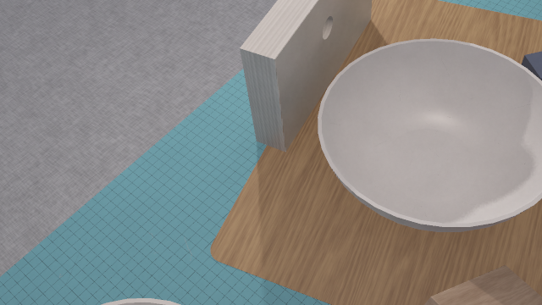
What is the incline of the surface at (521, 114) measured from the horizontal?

54 deg.

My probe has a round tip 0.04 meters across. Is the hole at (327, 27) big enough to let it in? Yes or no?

No.

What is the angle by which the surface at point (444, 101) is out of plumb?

49 deg.

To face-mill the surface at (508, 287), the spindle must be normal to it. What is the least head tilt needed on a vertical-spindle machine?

39 deg.

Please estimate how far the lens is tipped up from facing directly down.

38 deg.

